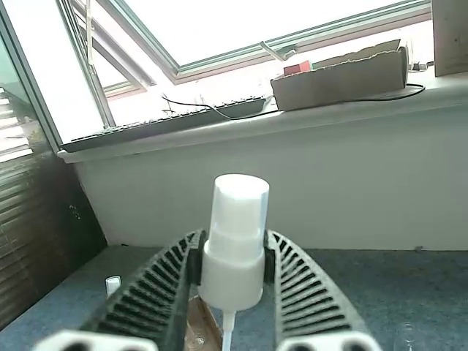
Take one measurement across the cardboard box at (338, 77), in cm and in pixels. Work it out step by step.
Actual size ≈ 17.4 cm
Edges: (273, 92), (407, 62)
Apparent size = √((407 - 273)² + (92 - 62)²) = 137 px
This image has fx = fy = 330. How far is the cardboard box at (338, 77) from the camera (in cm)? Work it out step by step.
Distance = focal length × actual size / apparent size = 330 × 17.4 / 137 = 41.9 cm
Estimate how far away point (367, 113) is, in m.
0.436
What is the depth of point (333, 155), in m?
0.515
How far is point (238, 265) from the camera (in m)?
0.112
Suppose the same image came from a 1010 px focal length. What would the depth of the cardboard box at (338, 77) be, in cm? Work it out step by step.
Distance = focal length × actual size / apparent size = 1010 × 17.4 / 137 = 128.3 cm
